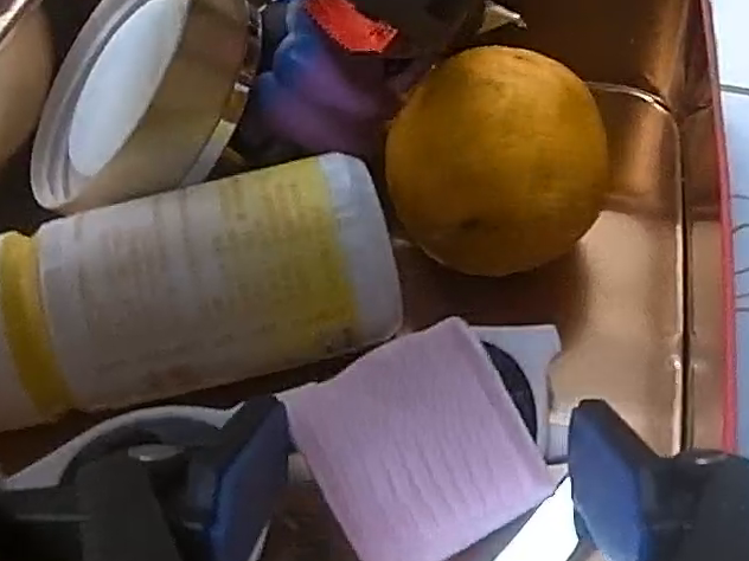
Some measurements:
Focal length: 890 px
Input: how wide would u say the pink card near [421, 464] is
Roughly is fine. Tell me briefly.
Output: The breadth of the pink card near [421, 464] is about 4 cm.
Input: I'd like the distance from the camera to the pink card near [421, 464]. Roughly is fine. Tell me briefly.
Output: The depth of the pink card near [421, 464] is 17 cm.
